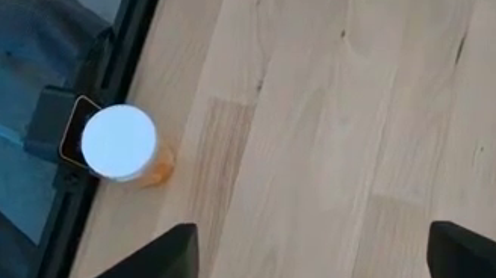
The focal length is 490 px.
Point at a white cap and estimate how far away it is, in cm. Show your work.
Location: (118, 142)
Edge pixels: (82, 142), (158, 142)
Size in the image = 158 - 82 = 76 px
Actual size ~ 4.6 cm
Distance = focal length * actual size / size in the image = 490 * 4.6 / 76 = 29.7 cm
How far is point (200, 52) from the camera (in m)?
0.378
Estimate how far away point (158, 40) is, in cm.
38.3
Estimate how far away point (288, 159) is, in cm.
35.7
